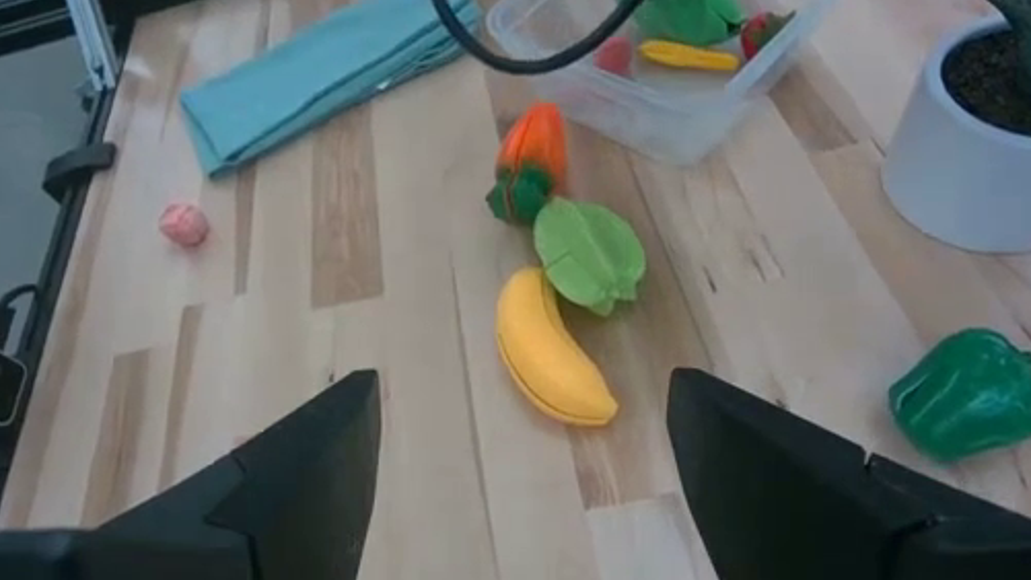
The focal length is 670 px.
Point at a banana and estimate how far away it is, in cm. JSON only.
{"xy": [554, 371], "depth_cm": 31.9}
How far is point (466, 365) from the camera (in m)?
0.363
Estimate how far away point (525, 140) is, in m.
0.398
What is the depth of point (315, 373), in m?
0.380
